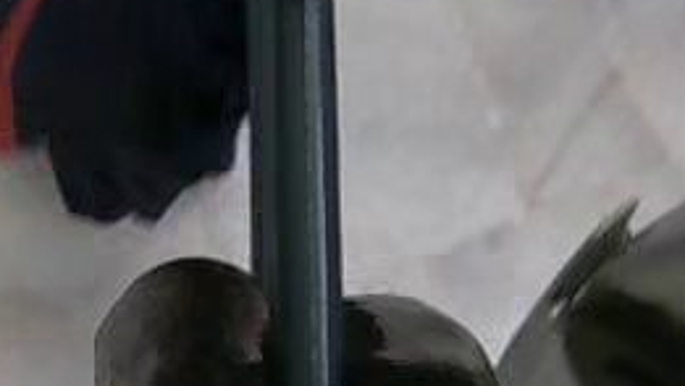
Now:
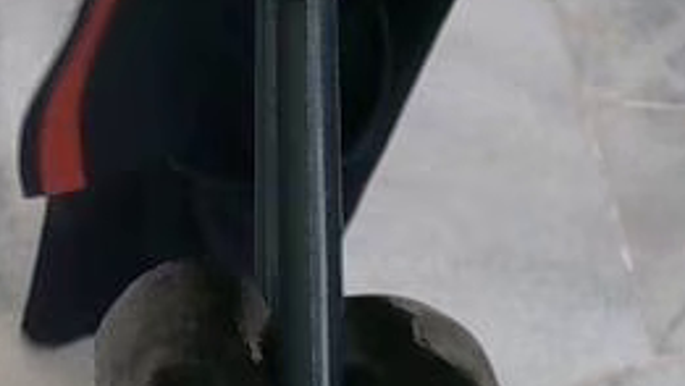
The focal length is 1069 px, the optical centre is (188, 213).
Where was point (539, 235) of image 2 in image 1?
[410, 103]
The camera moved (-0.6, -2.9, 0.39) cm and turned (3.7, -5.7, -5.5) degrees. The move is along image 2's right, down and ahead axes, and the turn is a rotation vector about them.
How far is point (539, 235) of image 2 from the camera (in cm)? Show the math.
Same point in image 1: (410, 103)
Lens distortion: small
Without the rotation = (410, 103) rotated by (-3.7, 5.7, 5.5) degrees = (529, 198)
Disparity in y = 198 − 235 = -37 px
Pixels from centre = 198 − 213 = -15 px
Depth = (focal length × move down − pixels from centre × move ahead) ÷ disparity = (1069 × (-2.9) − (-15) × 0.39) ÷ (-37) = (-3100.1 − (-5.85)) ÷ (-37) = -3094.25 ÷ (-37) = 83.6 cm
